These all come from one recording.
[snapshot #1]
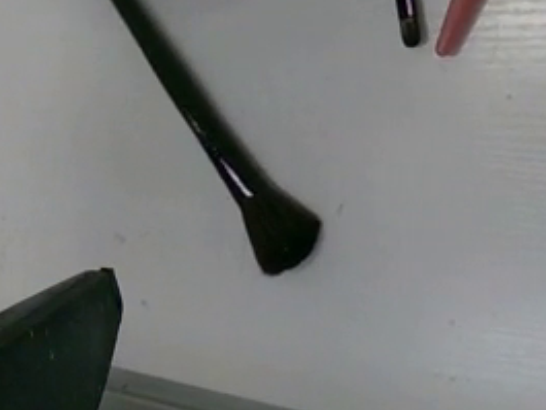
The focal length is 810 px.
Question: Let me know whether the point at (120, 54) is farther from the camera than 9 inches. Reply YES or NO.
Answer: YES

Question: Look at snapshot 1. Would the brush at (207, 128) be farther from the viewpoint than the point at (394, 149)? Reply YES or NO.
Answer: YES

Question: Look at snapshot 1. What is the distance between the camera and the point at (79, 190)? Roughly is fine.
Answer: Maybe 20 inches.

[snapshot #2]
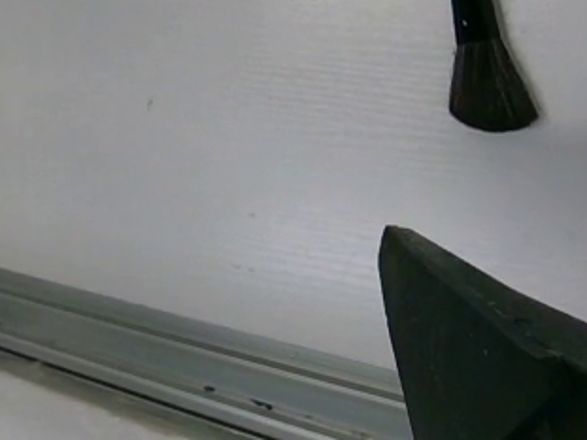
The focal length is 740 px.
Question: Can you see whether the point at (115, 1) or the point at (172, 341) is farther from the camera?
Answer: The point at (172, 341) is the farther one.

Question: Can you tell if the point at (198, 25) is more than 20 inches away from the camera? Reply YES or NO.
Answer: NO

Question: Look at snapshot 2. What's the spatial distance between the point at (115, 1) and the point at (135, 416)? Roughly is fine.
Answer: Roughly 9 inches in a straight line.

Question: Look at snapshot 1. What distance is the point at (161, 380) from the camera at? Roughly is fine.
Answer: Somewhere near 19 inches.

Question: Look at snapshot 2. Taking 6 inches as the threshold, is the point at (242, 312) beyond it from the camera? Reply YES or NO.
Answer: YES

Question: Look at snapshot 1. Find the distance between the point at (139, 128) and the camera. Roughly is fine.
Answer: Looks like 18 inches.

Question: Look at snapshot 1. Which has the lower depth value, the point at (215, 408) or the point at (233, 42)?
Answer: It looks like the point at (233, 42) is nearer.

